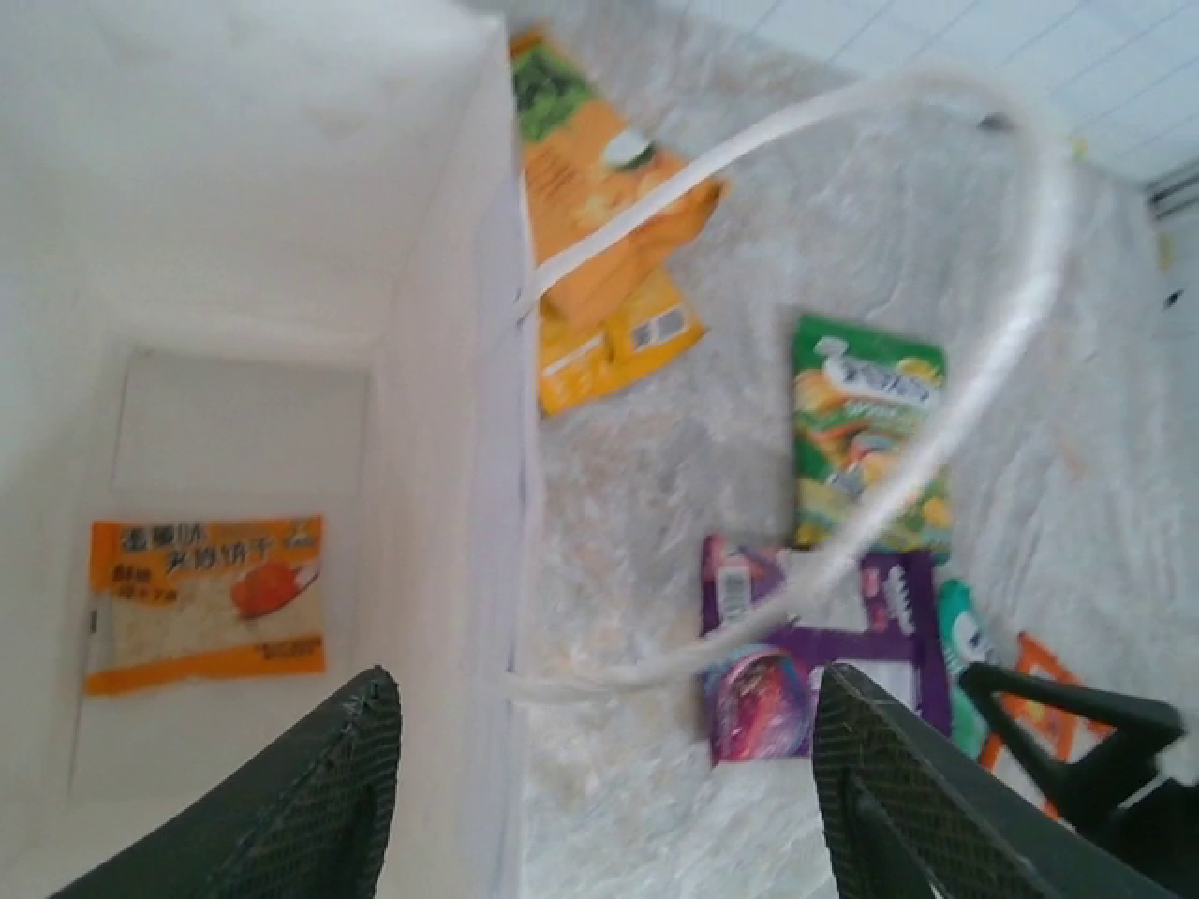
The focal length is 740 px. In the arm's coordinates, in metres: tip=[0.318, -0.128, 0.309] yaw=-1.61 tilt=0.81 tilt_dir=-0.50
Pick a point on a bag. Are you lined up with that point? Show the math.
Bag: at (268, 257)
Where the gripper would land if lowered vertically: (482, 676)
Gap right in the image ≈ -0.051 m
Gap up in the image ≈ 0.151 m
Image right, in the arm's axes = (cos(yaw), sin(yaw)) = (cos(-1.61), sin(-1.61)) = (-0.039, -0.999)
Image up, in the arm's axes = (-sin(yaw), cos(yaw)) = (0.999, -0.039)
Move = gap right × image right + gap up × image up = -0.051 × (-0.039, -0.999) + 0.151 × (0.999, -0.039) = (0.153, 0.045) m
New position = tip + move = (0.318, -0.128) + (0.153, 0.045) = (0.471, -0.083) m
Distance to move = √(0.153² + 0.045²) = 0.159 m
Lined up (within 0.02 m)? 0.159 ≥ 0.02, so no
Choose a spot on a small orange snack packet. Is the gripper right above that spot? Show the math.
Small orange snack packet: at (193, 598)
Where the gripper would land if lowered vertically: (482, 676)
Gap right in the image ≈ -0.072 m
Gap up in the image ≈ 0.022 m
Image right, in the arm's axes = (cos(yaw), sin(yaw)) = (cos(-1.61), sin(-1.61)) = (-0.039, -0.999)
Image up, in the arm's axes = (-sin(yaw), cos(yaw)) = (0.999, -0.039)
Move = gap right × image right + gap up × image up = -0.072 × (-0.039, -0.999) + 0.022 × (0.999, -0.039) = (0.025, 0.071) m
New position = tip + move = (0.318, -0.128) + (0.025, 0.071) = (0.343, -0.057) m
Distance to move = √(0.025² + 0.071²) = 0.075 m
Lined up (within 0.02 m)? 0.075 ≥ 0.02, so no
